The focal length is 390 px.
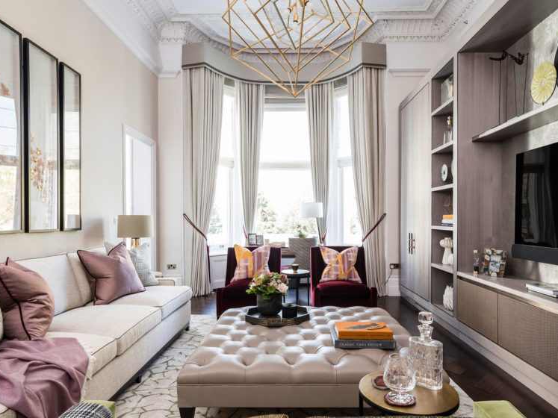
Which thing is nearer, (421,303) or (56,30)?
(56,30)

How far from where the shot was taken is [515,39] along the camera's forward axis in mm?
3400

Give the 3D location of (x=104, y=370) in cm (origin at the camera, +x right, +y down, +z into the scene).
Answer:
(-99, 92, 225)

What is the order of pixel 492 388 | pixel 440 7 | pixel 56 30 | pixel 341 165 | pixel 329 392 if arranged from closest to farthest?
1. pixel 329 392
2. pixel 492 388
3. pixel 56 30
4. pixel 440 7
5. pixel 341 165

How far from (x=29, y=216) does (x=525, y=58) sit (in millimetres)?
4290

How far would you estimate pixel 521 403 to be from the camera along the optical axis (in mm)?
2353

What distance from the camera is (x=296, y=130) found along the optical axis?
6591mm

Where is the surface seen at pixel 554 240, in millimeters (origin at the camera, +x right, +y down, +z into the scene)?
(2004, 231, 2756)

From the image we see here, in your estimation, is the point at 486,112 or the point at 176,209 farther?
the point at 176,209

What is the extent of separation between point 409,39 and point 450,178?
2.48 metres

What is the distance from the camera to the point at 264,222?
6.54 m

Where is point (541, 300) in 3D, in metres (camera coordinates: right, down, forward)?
(1.67, 0.58, 2.41)

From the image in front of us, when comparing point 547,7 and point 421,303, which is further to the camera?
point 421,303

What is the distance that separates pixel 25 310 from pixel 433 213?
3877 mm

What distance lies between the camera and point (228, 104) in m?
6.36

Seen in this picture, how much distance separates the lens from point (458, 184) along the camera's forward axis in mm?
3549

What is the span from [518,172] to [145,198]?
4.65 metres

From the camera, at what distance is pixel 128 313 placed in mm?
2842

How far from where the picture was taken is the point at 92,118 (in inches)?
156

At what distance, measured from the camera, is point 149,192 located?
5573mm

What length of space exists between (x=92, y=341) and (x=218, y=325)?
809mm

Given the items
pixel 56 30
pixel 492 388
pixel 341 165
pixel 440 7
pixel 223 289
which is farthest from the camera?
pixel 341 165

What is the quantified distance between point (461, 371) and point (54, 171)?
3.61 metres
